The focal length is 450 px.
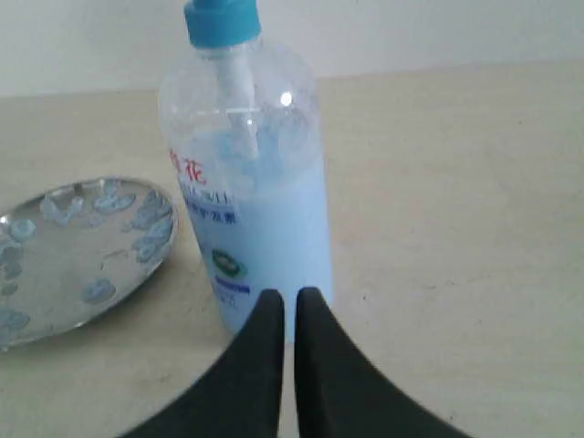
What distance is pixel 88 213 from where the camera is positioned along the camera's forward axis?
457 mm

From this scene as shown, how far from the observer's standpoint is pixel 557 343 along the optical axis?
0.927ft

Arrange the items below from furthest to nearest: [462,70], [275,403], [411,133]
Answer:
[462,70] → [411,133] → [275,403]

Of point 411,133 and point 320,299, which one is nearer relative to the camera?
point 320,299

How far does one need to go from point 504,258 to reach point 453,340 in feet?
0.29

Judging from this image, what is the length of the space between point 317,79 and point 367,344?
1.488 ft

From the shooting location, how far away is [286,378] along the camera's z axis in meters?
0.10

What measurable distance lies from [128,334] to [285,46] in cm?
44.2

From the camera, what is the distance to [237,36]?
206 mm

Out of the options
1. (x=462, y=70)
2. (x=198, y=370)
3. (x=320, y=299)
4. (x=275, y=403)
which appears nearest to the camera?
(x=275, y=403)

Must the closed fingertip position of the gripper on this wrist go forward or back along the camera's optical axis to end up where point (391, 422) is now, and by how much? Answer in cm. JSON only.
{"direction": "back", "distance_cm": 5.7}

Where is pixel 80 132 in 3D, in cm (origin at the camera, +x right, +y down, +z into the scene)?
(-28.6, -9.2, 61.8)

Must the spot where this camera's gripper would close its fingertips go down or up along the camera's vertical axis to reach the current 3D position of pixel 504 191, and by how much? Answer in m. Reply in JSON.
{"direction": "up", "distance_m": 0.040}

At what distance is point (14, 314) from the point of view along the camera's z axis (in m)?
0.36

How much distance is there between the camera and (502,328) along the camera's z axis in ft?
0.97

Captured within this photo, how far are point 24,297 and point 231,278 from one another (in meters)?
0.21

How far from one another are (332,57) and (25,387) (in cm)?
52.5

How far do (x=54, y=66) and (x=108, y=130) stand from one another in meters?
0.18

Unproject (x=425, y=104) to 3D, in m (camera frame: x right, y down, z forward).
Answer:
(0.168, -0.118, 0.559)

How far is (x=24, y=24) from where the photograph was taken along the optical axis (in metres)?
0.66

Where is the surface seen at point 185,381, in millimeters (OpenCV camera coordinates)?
(-68, 118, 294)

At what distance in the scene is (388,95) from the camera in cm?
59.3

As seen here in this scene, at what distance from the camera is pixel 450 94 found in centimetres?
57.3

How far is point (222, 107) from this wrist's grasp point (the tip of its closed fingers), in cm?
12.6

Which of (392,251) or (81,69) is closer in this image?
(392,251)

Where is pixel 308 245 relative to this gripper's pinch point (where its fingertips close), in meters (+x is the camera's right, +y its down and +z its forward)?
(0.011, -0.005, 0.144)
